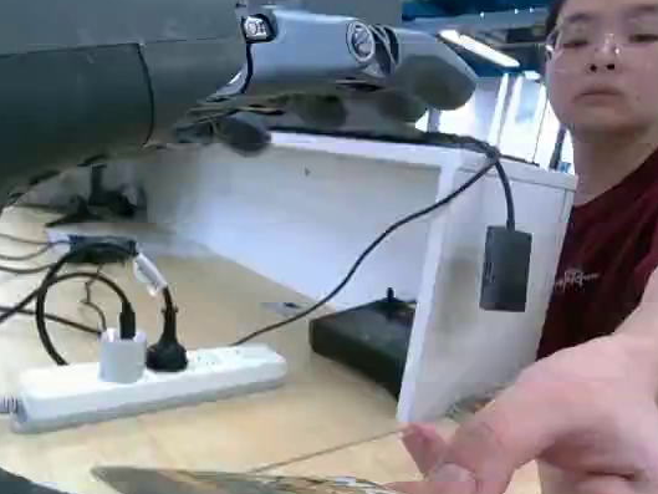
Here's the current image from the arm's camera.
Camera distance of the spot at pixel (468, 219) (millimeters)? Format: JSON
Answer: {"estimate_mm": 481}
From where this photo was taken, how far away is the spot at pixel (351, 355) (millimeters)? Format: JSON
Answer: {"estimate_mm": 598}
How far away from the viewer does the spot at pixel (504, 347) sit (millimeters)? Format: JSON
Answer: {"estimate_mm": 549}
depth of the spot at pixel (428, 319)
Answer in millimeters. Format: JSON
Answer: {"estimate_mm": 476}
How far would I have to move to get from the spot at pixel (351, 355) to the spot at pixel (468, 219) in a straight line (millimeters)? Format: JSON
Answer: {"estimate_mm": 213}
